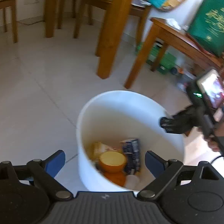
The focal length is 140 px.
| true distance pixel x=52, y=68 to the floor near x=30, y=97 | 25.5 centimeters |
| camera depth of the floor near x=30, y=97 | 62.0 centimeters |
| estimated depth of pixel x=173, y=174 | 7.6 centimeters |
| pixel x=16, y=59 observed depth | 78.2 centimeters |
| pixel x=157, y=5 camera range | 77.5 centimeters |
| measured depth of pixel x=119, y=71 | 91.5 centimeters |
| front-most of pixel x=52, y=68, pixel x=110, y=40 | pixel x=110, y=40 |
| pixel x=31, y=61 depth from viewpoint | 79.6 centimeters |
